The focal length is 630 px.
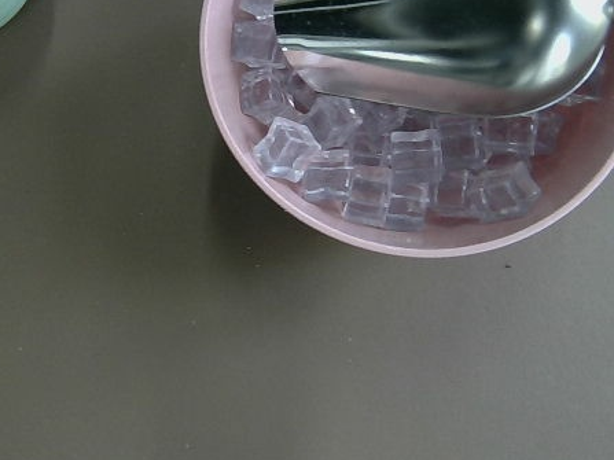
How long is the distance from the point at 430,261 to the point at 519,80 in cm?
13.1

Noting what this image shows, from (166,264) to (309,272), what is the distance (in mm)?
85

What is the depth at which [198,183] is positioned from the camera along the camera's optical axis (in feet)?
1.245

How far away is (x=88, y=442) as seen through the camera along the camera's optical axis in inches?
14.54

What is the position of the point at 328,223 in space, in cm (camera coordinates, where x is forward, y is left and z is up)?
(29.1, -1.0, 0.3)

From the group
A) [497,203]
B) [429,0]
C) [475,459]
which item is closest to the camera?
[429,0]

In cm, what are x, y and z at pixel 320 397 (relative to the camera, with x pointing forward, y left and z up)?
(36.9, -0.7, -9.5)

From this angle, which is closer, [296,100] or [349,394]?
[296,100]

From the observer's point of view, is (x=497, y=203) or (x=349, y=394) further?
(x=349, y=394)

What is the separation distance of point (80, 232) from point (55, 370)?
3.23 inches

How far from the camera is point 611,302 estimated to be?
37.1 cm

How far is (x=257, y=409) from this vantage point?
0.369 meters

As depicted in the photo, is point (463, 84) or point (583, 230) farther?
point (583, 230)

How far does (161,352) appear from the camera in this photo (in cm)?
37.2

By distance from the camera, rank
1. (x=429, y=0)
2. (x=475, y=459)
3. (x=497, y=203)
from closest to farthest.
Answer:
1. (x=429, y=0)
2. (x=497, y=203)
3. (x=475, y=459)

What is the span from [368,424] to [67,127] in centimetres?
25.2

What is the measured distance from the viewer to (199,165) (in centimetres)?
38.0

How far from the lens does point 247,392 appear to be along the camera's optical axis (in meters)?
0.370

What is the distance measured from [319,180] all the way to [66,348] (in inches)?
7.22

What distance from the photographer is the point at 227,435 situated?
0.368 meters

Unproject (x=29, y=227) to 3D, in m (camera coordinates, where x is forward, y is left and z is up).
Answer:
(0.379, 0.170, 0.001)

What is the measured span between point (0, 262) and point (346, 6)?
0.256 meters

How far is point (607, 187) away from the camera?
376 millimetres
